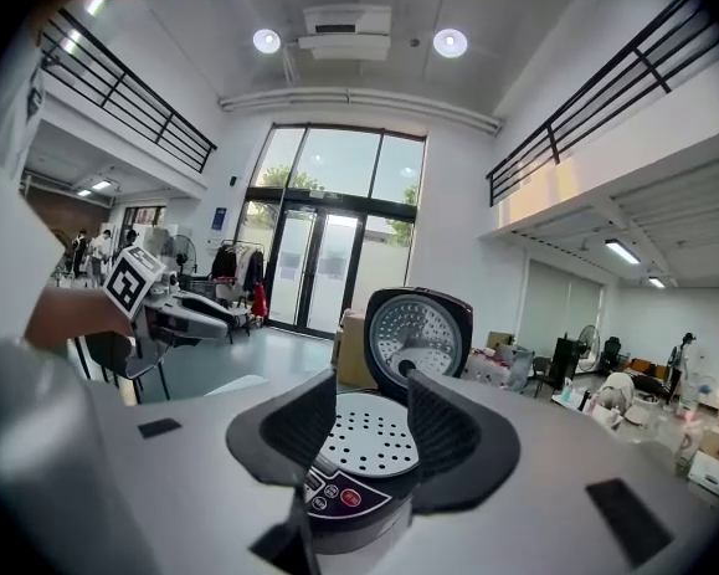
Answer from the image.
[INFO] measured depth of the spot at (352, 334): 2.08 meters
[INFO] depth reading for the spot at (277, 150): 3.47 meters
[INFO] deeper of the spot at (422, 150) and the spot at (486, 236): The spot at (422, 150)
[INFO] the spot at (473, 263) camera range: 2.91 meters
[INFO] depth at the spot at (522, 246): 2.82 meters
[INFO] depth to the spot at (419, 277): 3.01 meters
